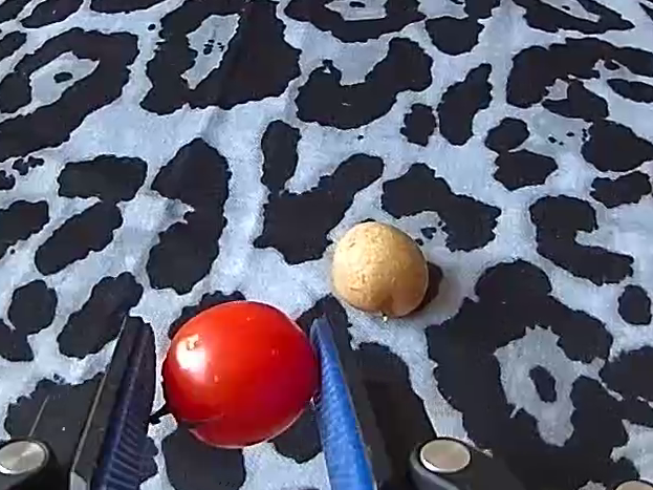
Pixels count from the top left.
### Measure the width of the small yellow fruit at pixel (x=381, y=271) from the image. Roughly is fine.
3 centimeters

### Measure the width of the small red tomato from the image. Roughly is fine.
3 centimeters

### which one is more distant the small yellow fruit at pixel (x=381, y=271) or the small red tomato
the small yellow fruit

